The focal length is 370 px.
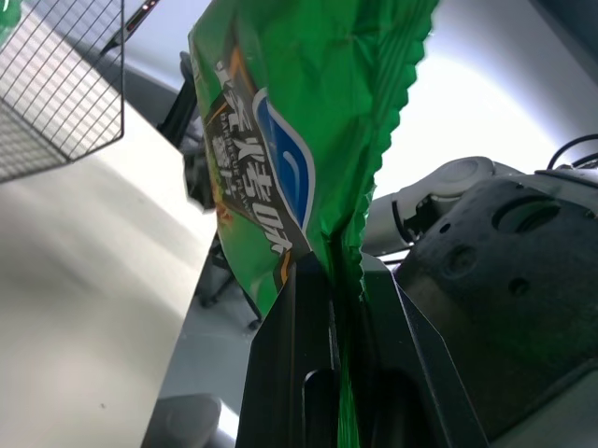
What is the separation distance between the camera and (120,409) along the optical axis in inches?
10.40

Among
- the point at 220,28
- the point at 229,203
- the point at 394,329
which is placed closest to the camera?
the point at 394,329

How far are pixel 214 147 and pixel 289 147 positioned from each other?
0.080 metres

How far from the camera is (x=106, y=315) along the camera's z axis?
0.315m

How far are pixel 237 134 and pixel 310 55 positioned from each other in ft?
0.205

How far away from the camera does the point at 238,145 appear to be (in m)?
0.132

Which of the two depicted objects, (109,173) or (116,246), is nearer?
(116,246)

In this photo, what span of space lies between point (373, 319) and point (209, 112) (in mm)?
116

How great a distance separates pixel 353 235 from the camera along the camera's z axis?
7.4cm

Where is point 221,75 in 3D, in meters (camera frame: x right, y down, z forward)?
(-0.027, -0.054, 0.126)

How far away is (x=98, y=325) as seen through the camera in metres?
0.301

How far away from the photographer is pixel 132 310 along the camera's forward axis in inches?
13.54

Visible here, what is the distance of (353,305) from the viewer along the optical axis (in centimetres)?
7.3

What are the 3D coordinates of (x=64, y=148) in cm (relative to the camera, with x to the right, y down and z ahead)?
(-28.7, -9.8, 43.8)

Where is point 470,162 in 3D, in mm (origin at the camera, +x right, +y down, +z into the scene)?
(166, -65, 357)

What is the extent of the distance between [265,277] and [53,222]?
0.299 m

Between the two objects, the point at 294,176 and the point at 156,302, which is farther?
the point at 156,302

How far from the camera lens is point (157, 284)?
0.403 metres

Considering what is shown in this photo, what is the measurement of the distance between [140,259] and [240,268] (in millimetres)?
289

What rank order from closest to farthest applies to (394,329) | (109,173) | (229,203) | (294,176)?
(394,329) → (294,176) → (229,203) → (109,173)

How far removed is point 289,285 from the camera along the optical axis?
0.074 m

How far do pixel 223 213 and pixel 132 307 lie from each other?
0.764 feet

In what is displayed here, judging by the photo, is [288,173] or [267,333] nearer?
[267,333]
